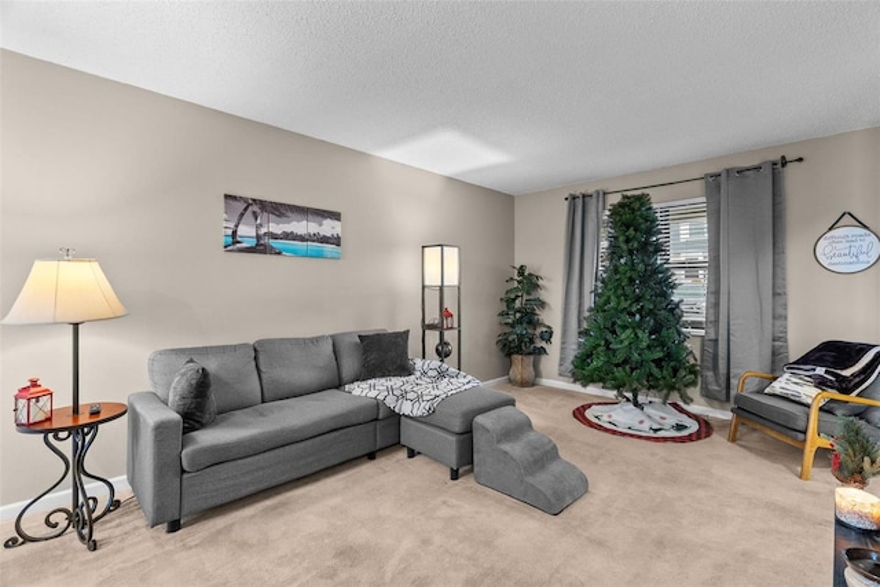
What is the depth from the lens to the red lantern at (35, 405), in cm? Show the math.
Opposite edges: (32, 377), (32, 425)
Actual size across the view ≈ 24.1 cm
Size in pixels = 425 - 377 = 48 px
Focal length ≈ 410 px
Distance = focal length × actual size / size in pixels = 410 × 24.1 / 48 = 205.9 cm
